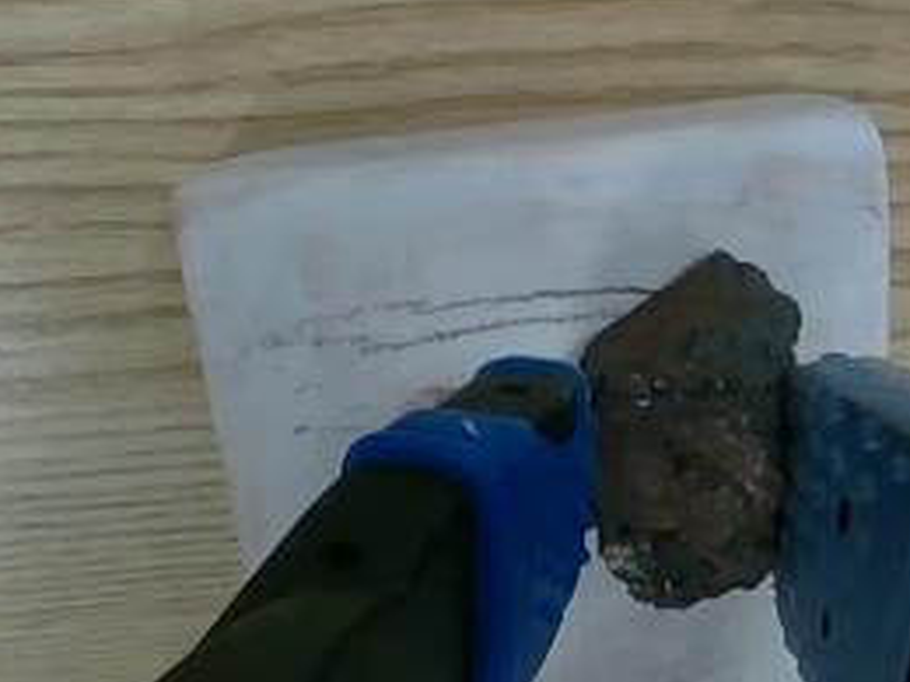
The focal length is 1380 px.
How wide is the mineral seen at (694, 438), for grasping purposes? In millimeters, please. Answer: about 19 millimeters
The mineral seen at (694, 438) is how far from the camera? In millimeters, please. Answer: about 138 millimeters
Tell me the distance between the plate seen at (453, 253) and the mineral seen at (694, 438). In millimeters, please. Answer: about 33 millimeters
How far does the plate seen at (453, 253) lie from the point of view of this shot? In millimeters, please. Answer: about 122 millimeters
